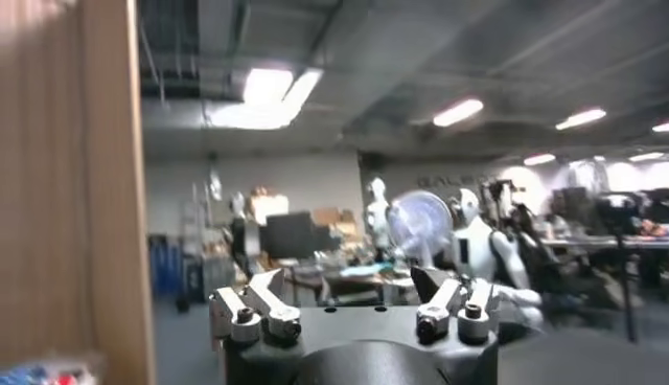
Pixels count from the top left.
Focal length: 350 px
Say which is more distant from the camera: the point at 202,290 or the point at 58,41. point at 202,290
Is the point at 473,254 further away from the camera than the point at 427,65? no
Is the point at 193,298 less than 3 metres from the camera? no
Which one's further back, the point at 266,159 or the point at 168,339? point at 266,159
